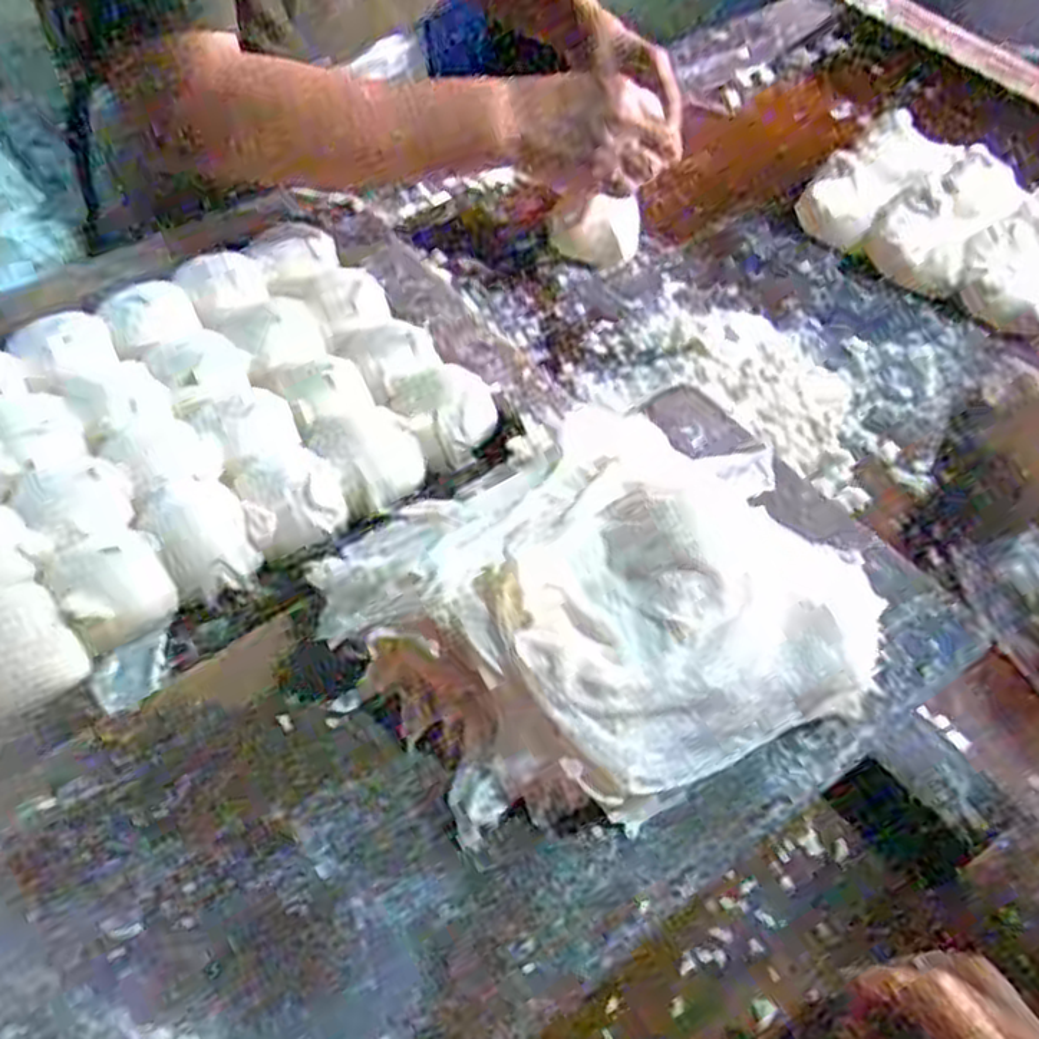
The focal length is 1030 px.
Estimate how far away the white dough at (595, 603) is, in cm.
50.1
